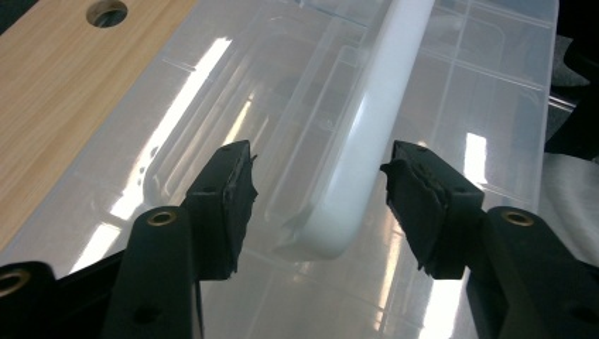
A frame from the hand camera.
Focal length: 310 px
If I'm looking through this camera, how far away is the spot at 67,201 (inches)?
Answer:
11.5 in
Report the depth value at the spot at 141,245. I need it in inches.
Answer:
2.5 in
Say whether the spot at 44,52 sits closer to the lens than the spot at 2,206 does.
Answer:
No
